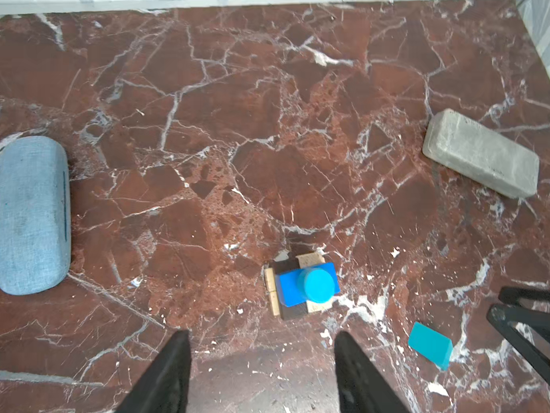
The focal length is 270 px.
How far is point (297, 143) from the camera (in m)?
0.384
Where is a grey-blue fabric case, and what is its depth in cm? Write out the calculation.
Position in the image: (31, 205)
Edge pixels: (29, 136), (32, 293)
Span in the image = √((32 − 29)² + (293 − 136)²) = 157 px
Actual span ≈ 15.7 cm
Distance from the camera = focal length × actual span / span in the image = 270 × 15.7 / 157 = 27.0 cm
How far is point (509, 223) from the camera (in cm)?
40.5
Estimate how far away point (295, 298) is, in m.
0.274
